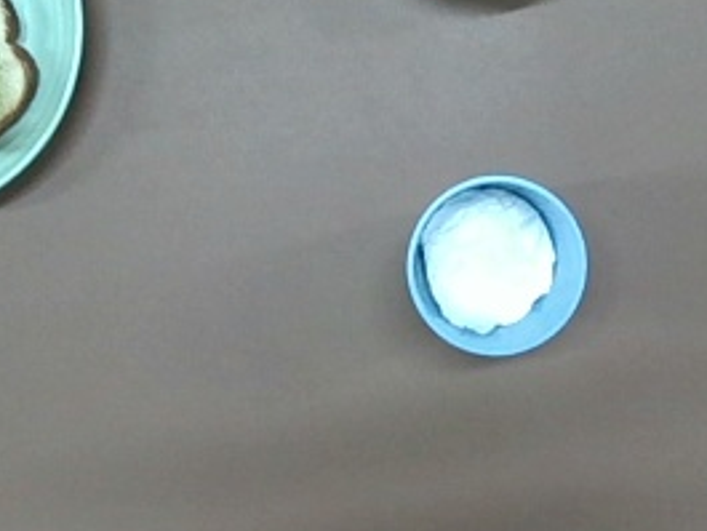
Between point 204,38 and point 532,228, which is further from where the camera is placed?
point 204,38

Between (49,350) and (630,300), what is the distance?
317 mm

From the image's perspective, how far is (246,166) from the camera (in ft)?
1.830

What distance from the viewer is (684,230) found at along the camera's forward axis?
546 millimetres

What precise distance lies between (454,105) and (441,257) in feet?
0.294

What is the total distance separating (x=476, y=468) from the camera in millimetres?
563

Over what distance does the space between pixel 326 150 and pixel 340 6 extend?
0.074 m

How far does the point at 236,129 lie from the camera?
0.557 meters

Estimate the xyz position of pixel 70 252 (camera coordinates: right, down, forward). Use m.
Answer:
(-0.151, -0.006, 0.567)

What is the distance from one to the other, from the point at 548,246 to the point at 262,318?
0.524ft

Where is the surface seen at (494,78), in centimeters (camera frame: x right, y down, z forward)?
(7.4, -9.6, 54.6)

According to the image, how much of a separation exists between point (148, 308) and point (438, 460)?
0.587ft

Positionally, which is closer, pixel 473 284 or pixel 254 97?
pixel 473 284

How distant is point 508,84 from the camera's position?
0.546m

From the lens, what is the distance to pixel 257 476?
57.0 centimetres

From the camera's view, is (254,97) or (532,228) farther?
(254,97)

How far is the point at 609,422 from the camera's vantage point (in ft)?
1.825

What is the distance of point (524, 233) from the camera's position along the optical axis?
0.506 m

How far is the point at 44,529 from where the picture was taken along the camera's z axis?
0.580m

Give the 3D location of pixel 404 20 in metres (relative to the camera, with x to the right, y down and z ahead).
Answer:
(0.027, -0.126, 0.547)

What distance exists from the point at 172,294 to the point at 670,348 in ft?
0.891
